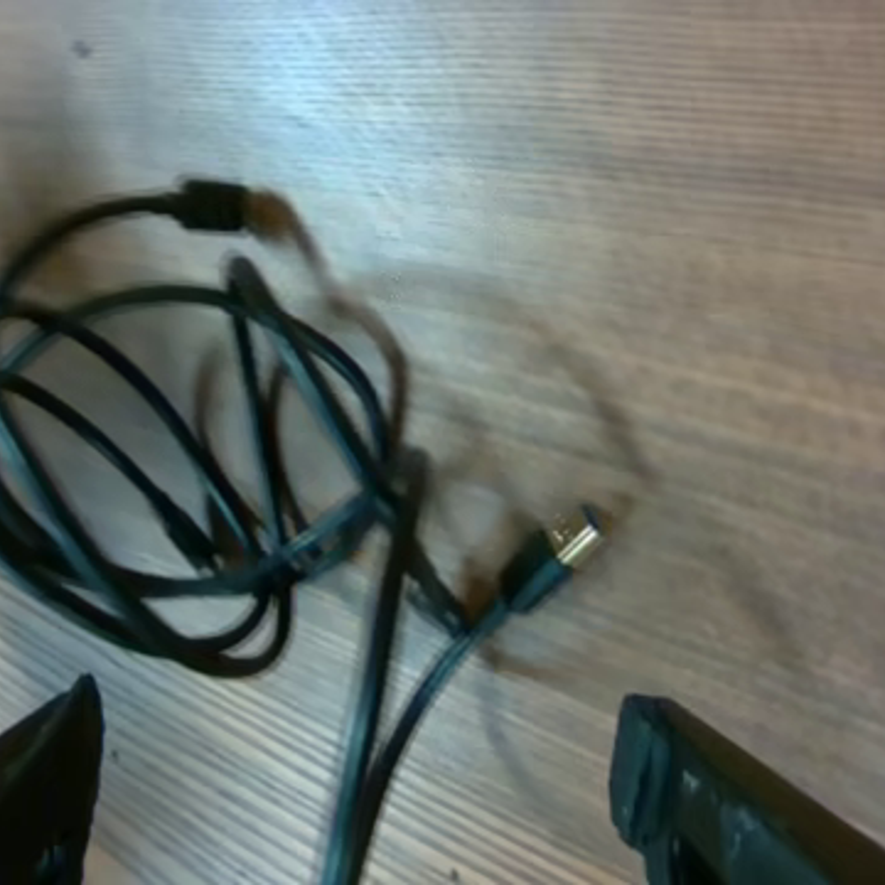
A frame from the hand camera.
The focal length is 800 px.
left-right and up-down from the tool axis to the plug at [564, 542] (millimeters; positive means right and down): +50, +38
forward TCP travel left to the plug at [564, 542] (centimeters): 11
